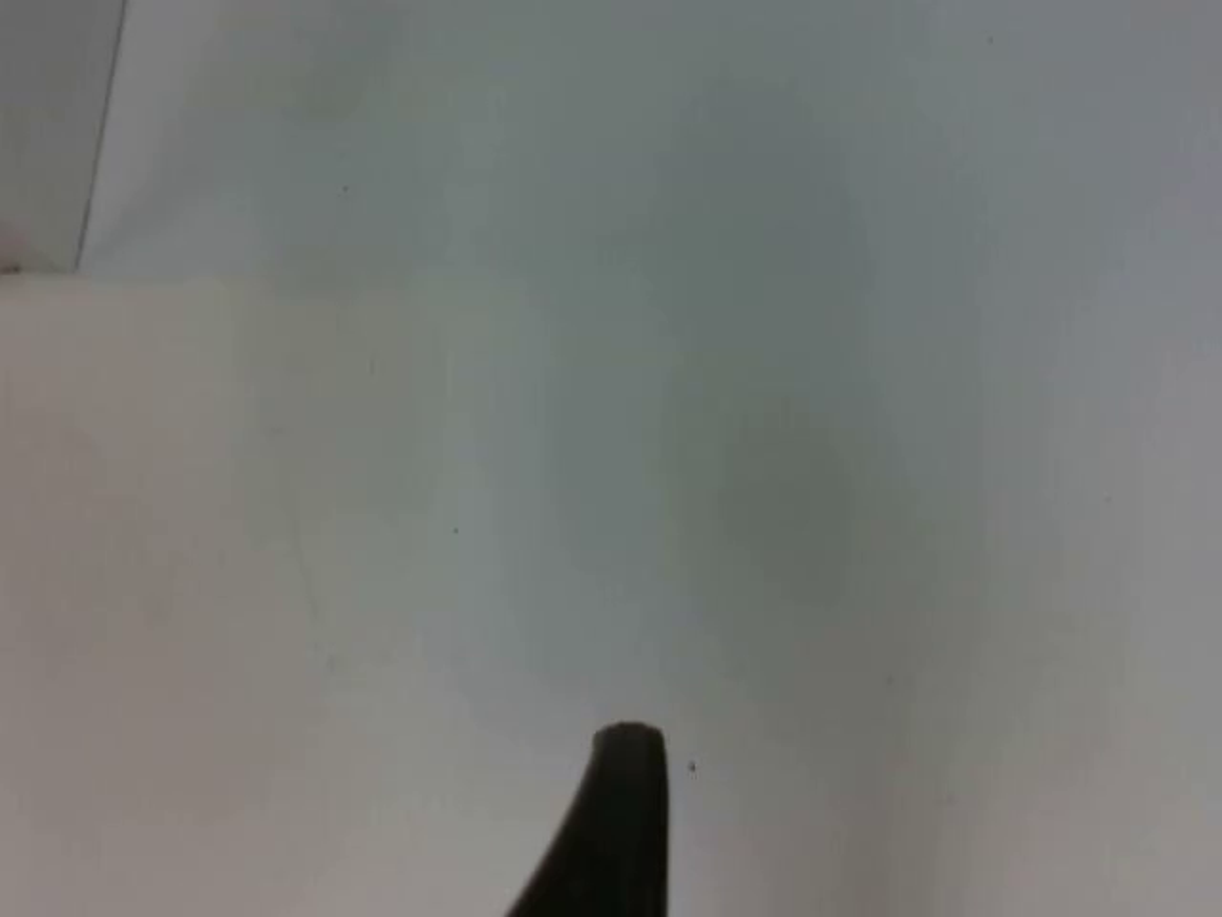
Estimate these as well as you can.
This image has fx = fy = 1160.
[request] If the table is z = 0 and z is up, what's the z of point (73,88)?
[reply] It's 2.9 centimetres up.
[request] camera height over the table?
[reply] The camera is at 35.7 centimetres.
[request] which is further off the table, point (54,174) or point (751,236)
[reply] It's point (54,174).
